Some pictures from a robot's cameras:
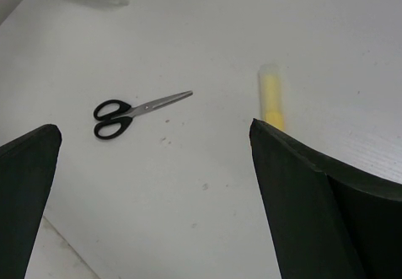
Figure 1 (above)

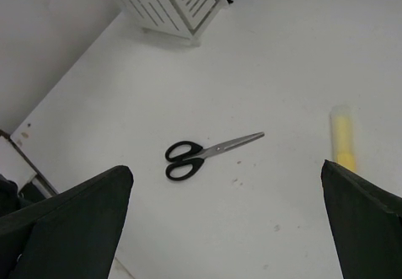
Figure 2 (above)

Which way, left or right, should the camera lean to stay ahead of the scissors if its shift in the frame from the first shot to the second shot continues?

right

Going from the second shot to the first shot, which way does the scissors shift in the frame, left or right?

left

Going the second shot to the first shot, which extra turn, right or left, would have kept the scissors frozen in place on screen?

left

